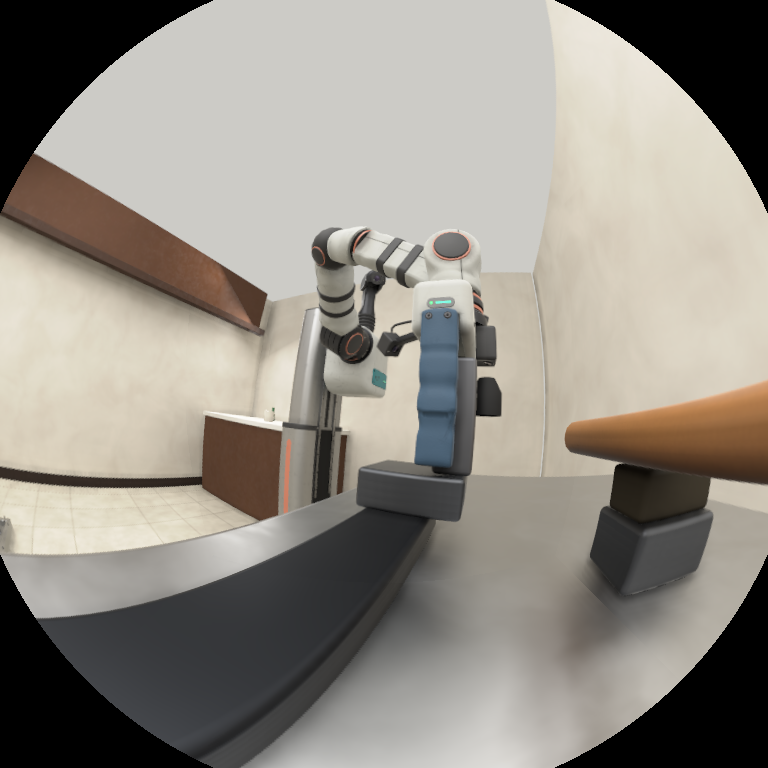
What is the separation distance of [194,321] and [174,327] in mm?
254

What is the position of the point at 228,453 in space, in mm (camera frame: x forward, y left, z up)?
(1898, 1380, -617)

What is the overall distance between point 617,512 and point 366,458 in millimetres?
2281

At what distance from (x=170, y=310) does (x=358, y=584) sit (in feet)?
9.19

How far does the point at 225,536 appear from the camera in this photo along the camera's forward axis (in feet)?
0.35

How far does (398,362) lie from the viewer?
2318 millimetres

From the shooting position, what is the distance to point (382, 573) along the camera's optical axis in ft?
0.25

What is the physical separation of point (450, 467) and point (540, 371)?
6.981 feet

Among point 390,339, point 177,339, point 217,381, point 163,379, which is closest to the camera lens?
point 390,339

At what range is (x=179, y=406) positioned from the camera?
6.375 ft

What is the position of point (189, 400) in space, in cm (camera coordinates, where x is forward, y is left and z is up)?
(205.9, 199.3, -16.9)

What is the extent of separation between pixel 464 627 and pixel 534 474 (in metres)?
2.14

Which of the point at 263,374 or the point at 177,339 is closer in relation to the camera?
the point at 177,339

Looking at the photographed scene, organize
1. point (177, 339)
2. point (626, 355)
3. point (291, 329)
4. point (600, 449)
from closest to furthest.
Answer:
point (600, 449) < point (626, 355) < point (177, 339) < point (291, 329)

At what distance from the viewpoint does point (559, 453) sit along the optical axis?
1350mm

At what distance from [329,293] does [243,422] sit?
178.1 centimetres

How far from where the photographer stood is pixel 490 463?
186.9cm

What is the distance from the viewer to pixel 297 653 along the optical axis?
31 millimetres

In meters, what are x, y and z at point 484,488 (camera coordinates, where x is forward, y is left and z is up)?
(0.300, -0.134, -0.139)

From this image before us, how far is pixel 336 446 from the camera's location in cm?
88.6

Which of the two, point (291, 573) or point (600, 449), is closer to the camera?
point (291, 573)

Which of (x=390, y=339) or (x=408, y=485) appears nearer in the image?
(x=408, y=485)

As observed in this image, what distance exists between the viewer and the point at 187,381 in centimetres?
203.6
